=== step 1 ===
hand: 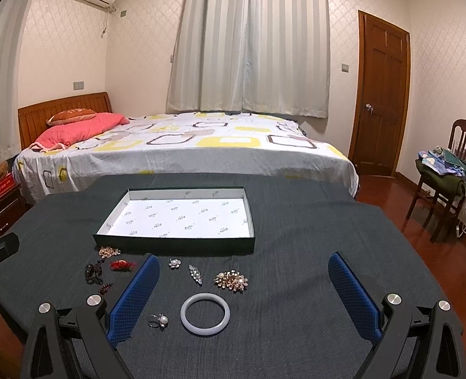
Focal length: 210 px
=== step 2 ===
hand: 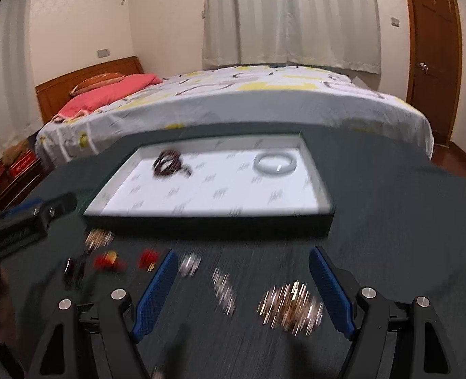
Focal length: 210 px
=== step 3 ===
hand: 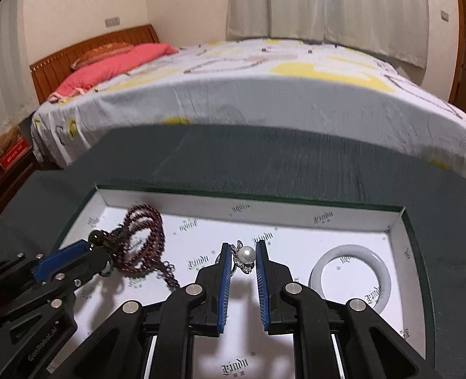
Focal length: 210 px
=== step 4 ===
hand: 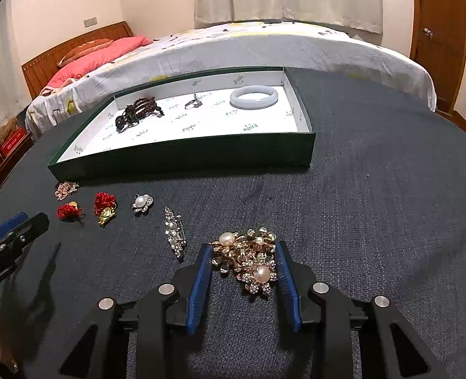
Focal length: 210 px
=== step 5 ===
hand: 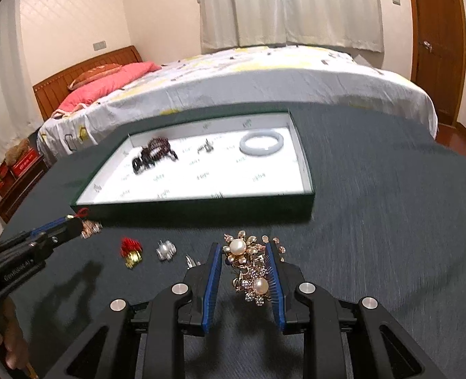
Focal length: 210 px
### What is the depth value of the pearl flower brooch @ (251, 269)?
roughly 11.3 centimeters

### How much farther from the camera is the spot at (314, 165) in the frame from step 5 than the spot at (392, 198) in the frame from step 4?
12.7 centimeters

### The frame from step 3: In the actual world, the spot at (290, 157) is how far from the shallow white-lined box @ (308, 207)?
roughly 13.6 centimeters

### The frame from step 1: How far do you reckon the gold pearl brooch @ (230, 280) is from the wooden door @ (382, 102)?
roughly 257.2 centimeters

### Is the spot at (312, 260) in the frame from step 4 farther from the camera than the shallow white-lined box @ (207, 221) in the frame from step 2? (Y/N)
N

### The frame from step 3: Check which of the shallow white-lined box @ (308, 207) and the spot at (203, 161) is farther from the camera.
the spot at (203, 161)

